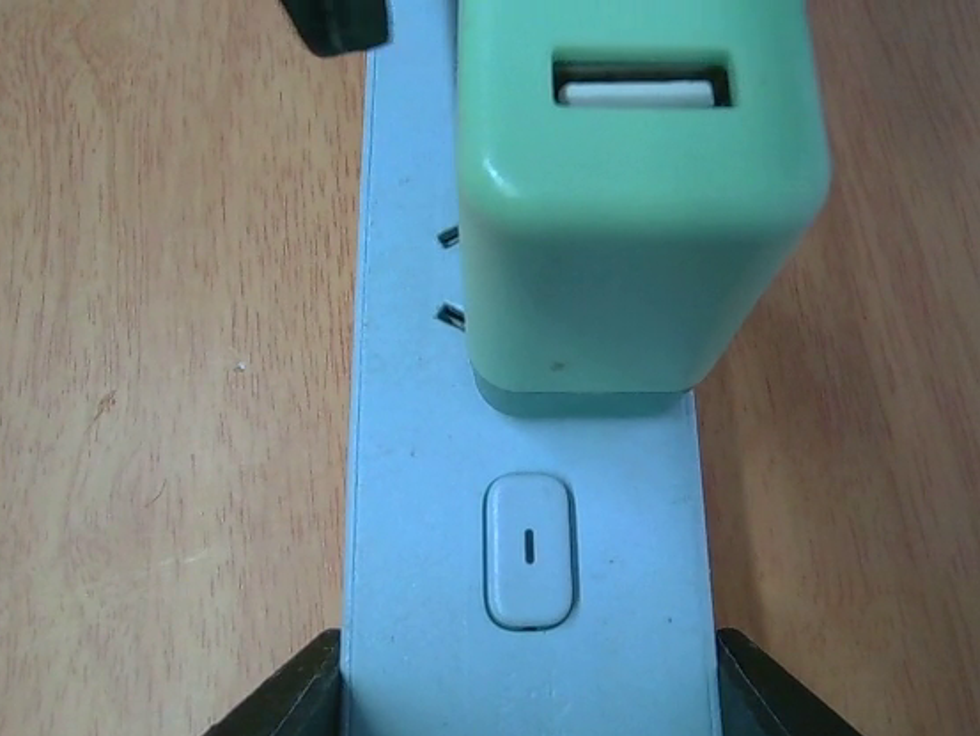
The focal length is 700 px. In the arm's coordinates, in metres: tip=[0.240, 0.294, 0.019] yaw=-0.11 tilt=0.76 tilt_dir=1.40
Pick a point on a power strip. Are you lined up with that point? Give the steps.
Power strip: at (504, 728)
Going straight down, the gripper lands at: (529, 667)
Gap right in the image ≈ -0.003 m
Gap up in the image ≈ -0.006 m
Image right, in the arm's axes = (cos(yaw), sin(yaw)) = (cos(-0.11), sin(-0.11)) = (0.994, -0.110)
Image up, in the arm's axes = (-sin(yaw), cos(yaw)) = (0.110, 0.994)
Move = gap right · image right + gap up · image up = -0.003 · (0.994, -0.110) + (-0.006) · (0.110, 0.994) = (-0.004, -0.006) m
Goal = tip + move = (0.240, 0.294) + (-0.004, -0.006) = (0.236, 0.288) m
Length of the move = √((-0.004)² + (-0.006)²) = 0.007 m
Lined up (within 0.02 m)? 0.007 < 0.02, so yes
